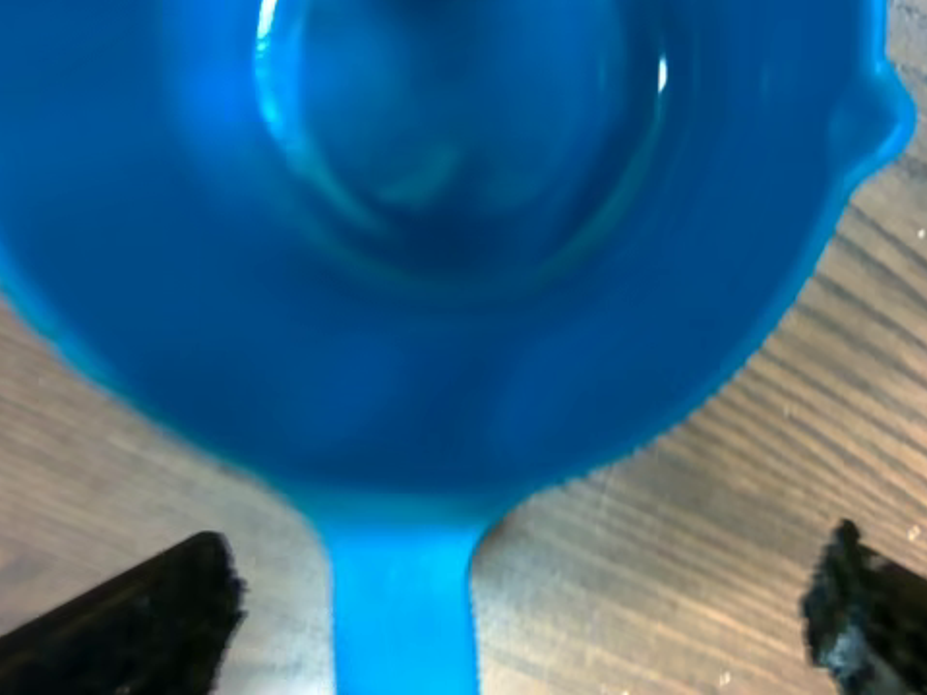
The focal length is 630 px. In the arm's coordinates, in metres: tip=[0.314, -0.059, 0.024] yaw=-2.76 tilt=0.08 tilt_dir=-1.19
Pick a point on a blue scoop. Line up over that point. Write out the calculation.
Blue scoop: at (411, 231)
Going straight down, the gripper lands at: (531, 455)
Error right in the image ≈ -0.022 m
Error up in the image ≈ 0.045 m
Image right, in the arm's axes = (cos(yaw), sin(yaw)) = (cos(-2.76), sin(-2.76)) = (-0.928, -0.372)
Image up, in the arm's axes = (-sin(yaw), cos(yaw)) = (0.372, -0.928)
Move = error right × image right + error up × image up = -0.022 × (-0.928, -0.372) + 0.045 × (0.372, -0.928) = (0.037, -0.034) m
Goal = tip + move = (0.314, -0.059) + (0.037, -0.034) = (0.351, -0.093) m
Length of the move = √(0.037² + (-0.034)²) = 0.050 m
Lined up before moving (within 0.02 m)? 0.050 ≥ 0.02, so no
